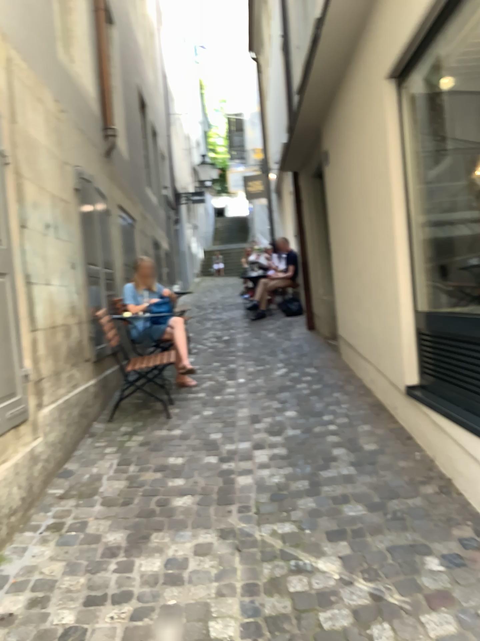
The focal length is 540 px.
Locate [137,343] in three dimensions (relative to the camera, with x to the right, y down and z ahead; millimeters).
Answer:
(-946, 223, 4914)

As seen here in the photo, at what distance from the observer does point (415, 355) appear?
10.7 feet

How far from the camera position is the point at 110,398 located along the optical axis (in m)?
4.59

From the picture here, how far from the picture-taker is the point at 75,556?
234 centimetres

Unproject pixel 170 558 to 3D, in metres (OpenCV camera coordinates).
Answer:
(-0.30, 1.02, 2.29)

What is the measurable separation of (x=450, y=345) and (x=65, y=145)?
307cm

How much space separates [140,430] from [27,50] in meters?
2.63

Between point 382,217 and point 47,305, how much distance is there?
2.23 meters

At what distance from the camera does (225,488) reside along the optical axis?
9.57 ft

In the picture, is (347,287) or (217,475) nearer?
(217,475)

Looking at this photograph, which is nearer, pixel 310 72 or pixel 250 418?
pixel 250 418

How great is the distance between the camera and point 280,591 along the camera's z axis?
204 cm

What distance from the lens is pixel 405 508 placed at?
2.50m

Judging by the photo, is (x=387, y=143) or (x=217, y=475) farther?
(x=387, y=143)

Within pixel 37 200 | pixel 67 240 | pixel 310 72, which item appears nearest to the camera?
pixel 37 200

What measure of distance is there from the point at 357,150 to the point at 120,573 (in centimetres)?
320

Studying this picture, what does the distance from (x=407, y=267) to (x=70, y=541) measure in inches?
94.0

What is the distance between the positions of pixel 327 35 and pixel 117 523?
3.42 metres

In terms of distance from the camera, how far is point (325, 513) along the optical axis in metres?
2.55

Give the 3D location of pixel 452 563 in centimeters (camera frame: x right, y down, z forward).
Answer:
(82, 94, 207)

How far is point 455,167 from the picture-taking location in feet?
10.9

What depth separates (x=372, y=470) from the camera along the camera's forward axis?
9.64 ft

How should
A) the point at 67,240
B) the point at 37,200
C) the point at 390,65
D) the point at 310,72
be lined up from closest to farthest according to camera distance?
the point at 390,65
the point at 37,200
the point at 67,240
the point at 310,72
